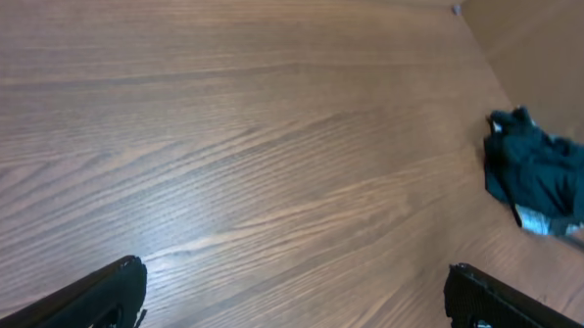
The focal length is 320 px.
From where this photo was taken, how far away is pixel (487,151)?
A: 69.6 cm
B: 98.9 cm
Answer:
A: 69.6 cm
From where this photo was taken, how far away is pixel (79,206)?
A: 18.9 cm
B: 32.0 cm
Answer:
B: 32.0 cm
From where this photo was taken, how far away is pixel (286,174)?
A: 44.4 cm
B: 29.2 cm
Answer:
A: 44.4 cm
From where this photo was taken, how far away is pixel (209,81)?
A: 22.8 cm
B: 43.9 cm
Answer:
B: 43.9 cm
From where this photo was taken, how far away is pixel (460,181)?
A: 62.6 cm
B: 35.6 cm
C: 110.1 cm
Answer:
A: 62.6 cm
